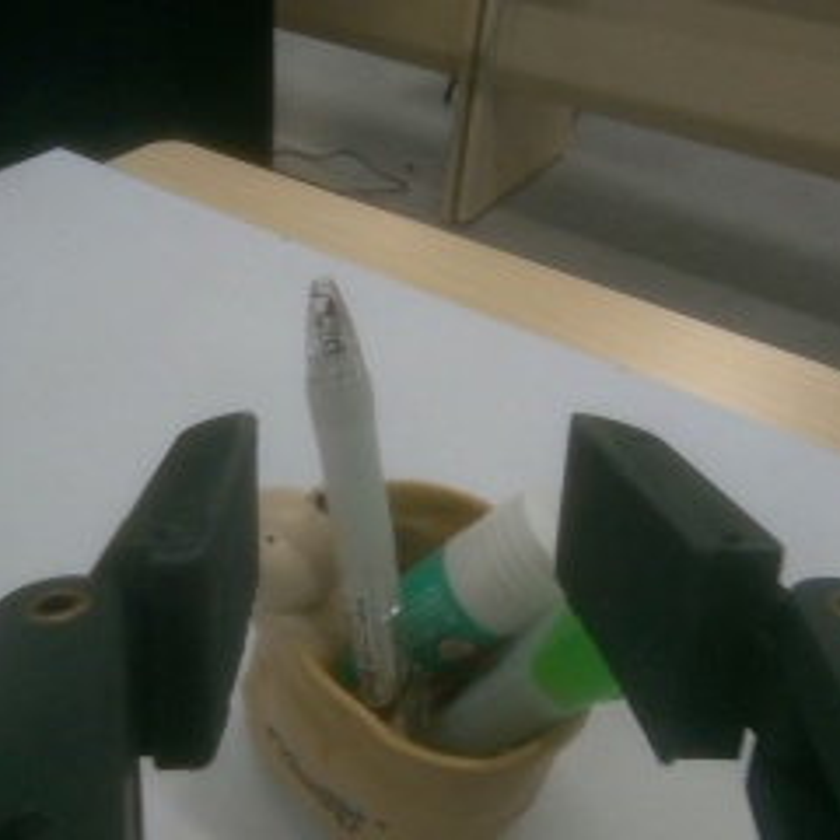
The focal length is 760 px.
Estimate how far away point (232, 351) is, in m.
0.355
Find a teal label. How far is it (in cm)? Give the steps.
Location: (449, 638)
Opposite edges: (406, 575), (462, 659)
Apparent size = sqrt((462 - 406)^2 + (659 - 575)^2) = 101 px
Real size ≈ 2.3 cm
Depth = focal length * real size / apparent size = 760 * 2.3 / 101 = 17.3 cm
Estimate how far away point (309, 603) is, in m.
0.155
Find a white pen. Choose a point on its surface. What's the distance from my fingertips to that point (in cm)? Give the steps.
Where the fingertips would meet: pixel (401, 464), depth ≈ 11.2 cm
White pen: pixel (341, 393), depth ≈ 12.6 cm
Forward = object depth - fingertip depth = 12.6 - 11.2 = 1.4 cm
Right of the fingertips ≈ -0.9 cm
Down from the fingertips ≈ -1.1 cm
Straight-line distance = sqrt(forward^2 + right^2 + down^2) = sqrt(1.4^2 + (-0.9)^2 + (-1.1)^2) = 2.0 cm
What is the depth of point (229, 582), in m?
0.080
